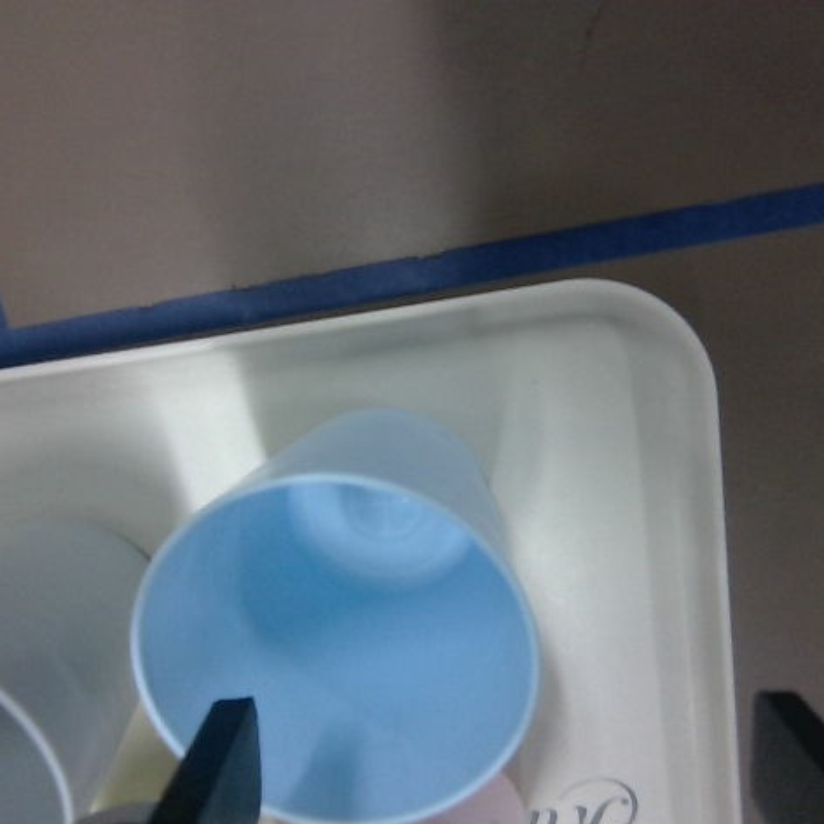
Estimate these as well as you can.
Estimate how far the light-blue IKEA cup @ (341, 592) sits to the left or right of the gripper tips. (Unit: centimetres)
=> left: 4.0 cm
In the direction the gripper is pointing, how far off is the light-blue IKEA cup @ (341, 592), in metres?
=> roughly 0.063 m
